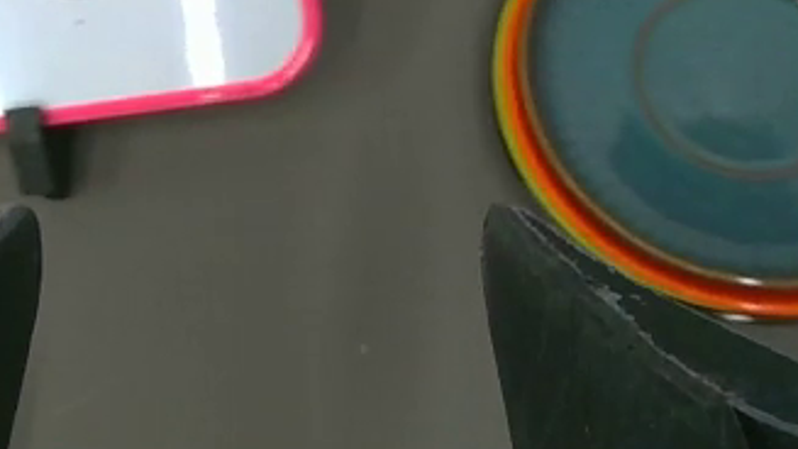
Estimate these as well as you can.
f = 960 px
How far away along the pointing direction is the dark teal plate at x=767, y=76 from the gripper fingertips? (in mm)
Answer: 119 mm
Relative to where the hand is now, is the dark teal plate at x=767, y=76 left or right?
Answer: right
